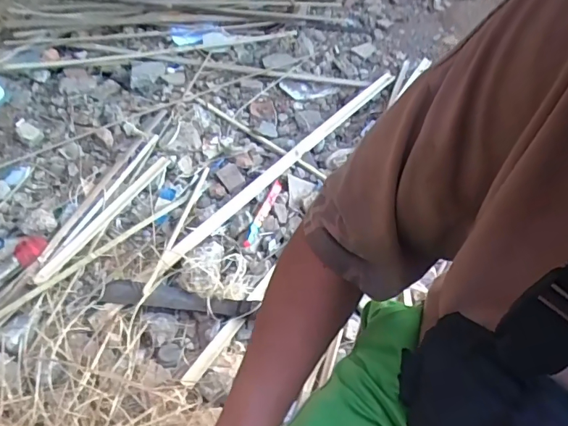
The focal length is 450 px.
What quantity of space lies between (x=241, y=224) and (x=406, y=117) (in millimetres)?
655

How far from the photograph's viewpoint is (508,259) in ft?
0.805

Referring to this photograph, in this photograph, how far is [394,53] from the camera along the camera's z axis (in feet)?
4.175

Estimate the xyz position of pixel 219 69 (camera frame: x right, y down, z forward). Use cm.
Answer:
(-18.4, -40.5, 127.4)

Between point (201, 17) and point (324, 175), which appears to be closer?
point (324, 175)

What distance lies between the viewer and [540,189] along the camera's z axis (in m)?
0.220

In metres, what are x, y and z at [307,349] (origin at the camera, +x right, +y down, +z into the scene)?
(0.020, 0.119, 0.396)

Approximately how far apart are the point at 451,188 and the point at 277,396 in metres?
0.229

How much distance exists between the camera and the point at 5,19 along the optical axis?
1.513 meters

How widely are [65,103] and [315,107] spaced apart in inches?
27.36

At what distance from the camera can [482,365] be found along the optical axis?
224 millimetres

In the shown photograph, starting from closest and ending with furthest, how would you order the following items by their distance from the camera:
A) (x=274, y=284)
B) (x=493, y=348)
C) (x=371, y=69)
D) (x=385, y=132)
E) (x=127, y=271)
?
(x=493, y=348), (x=385, y=132), (x=274, y=284), (x=127, y=271), (x=371, y=69)

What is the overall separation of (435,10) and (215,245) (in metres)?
1.062

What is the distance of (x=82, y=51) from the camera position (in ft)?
4.628

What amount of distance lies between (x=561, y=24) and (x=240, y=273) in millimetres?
726

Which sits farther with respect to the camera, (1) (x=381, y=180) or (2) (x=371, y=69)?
(2) (x=371, y=69)

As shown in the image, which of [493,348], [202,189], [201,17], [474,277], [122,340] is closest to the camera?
[493,348]

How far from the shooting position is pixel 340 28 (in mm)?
1343

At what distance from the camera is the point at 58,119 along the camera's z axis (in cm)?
119.9

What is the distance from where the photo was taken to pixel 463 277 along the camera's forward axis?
11.02 inches

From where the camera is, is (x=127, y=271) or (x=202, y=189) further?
(x=202, y=189)

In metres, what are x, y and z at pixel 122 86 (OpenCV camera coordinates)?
(-0.450, -0.353, 1.243)

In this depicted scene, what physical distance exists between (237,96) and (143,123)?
254mm
